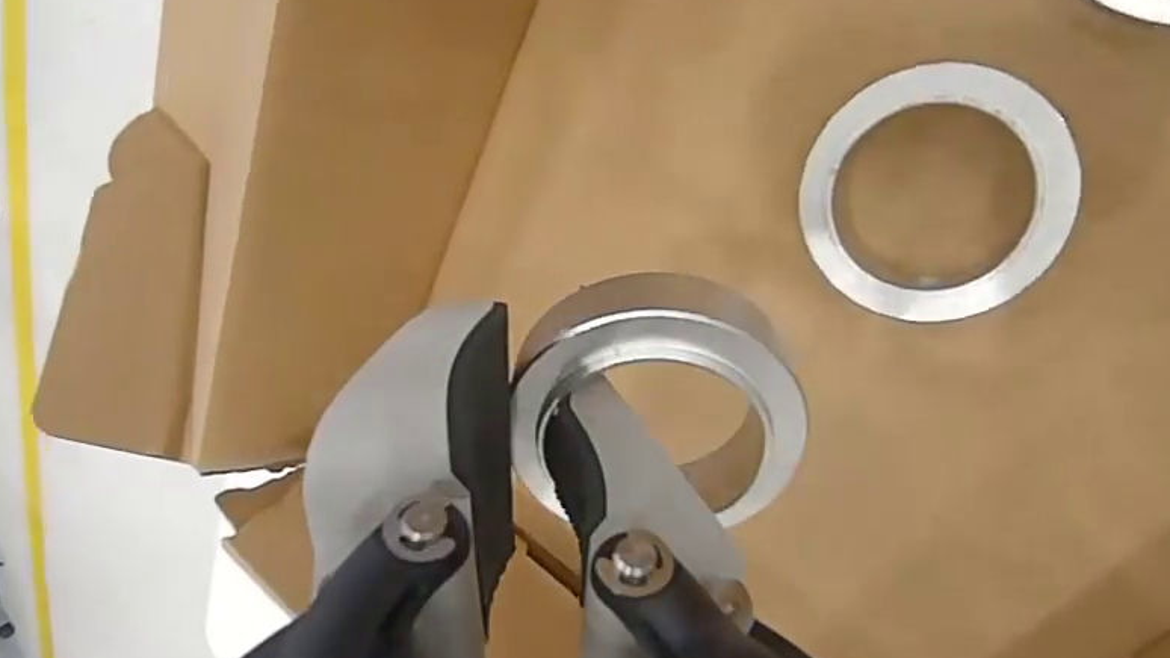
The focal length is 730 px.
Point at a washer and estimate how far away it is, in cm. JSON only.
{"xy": [972, 85], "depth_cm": 12.8}
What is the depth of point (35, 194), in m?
1.750
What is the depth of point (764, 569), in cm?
19.5
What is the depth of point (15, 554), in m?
2.716
